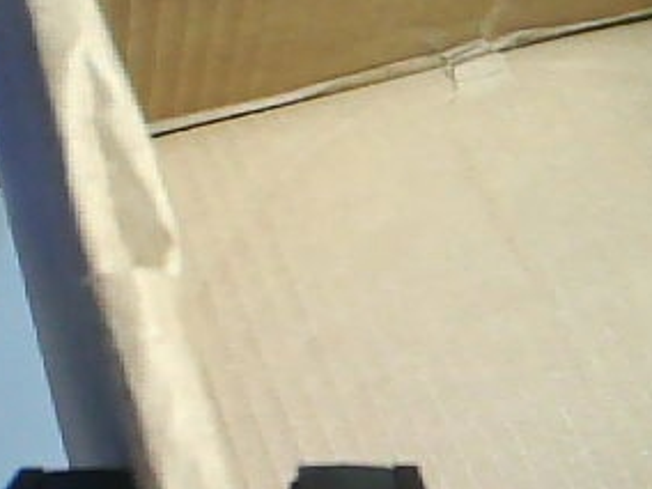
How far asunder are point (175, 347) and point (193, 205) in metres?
0.238

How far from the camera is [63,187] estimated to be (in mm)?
104

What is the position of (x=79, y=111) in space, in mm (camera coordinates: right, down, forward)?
(-23, -13, 105)

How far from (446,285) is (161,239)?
0.235 metres

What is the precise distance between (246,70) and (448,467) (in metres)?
0.126

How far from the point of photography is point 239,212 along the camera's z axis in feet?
1.096

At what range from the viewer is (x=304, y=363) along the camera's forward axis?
0.312 metres

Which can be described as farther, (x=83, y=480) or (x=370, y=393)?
(x=370, y=393)

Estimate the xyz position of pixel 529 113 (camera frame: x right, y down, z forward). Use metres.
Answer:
(0.064, -0.042, 0.367)

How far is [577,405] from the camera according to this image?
320mm

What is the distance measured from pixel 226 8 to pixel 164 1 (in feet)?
0.064

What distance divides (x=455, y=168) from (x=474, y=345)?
0.193ft

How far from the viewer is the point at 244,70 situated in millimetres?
331

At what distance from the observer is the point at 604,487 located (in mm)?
310

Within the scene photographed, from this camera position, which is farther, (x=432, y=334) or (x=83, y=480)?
(x=432, y=334)

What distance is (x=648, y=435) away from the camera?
320 mm

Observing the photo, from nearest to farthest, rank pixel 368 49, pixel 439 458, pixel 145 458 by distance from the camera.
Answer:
pixel 145 458, pixel 439 458, pixel 368 49

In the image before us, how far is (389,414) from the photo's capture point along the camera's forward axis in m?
0.308

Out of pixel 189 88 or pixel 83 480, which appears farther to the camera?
pixel 189 88

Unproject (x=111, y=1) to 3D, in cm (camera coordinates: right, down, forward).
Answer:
(-5.4, -6.2, 28.3)

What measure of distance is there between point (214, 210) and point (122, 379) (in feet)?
0.792

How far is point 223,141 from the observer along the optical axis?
345 millimetres

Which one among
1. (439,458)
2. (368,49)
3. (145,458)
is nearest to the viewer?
(145,458)
